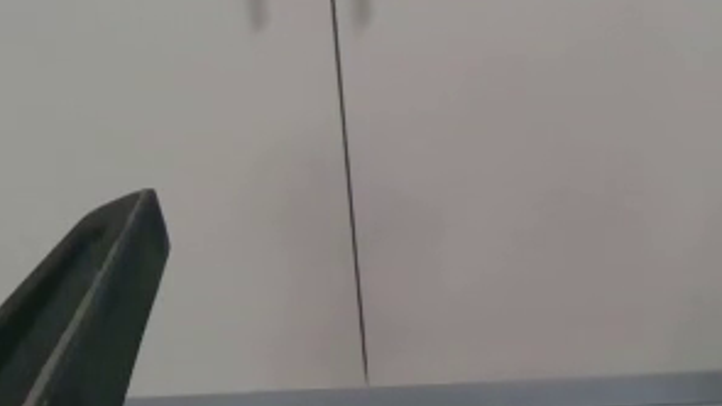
**Which is closest to the camera between pixel 488,275 and pixel 187,18? Answer in a sentence.**
Pixel 187,18 is the nearer one.

**Which is closest to the camera between pixel 414,336 and the double cabinet doors at 324,89? Answer in a sentence.**
The double cabinet doors at 324,89 are the nearer one.

**Camera distance of pixel 480,172 (cm)? Answer in a sentence.**
The depth is 70.3 cm.

**What is the depth value of pixel 715,130 (cm)? Answer in a sentence.**
It's about 68.1 cm away.

**How far is the double cabinet doors at 324,89 located from pixel 488,275 (cm)? Tell me briefly.**
Roughly 25.0 cm in a straight line.

